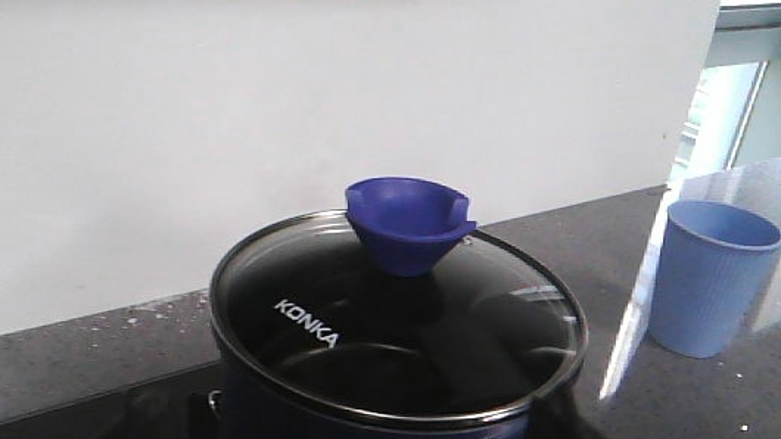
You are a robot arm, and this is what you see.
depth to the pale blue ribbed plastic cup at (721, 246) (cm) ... 51.9
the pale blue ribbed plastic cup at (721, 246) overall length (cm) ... 12.2
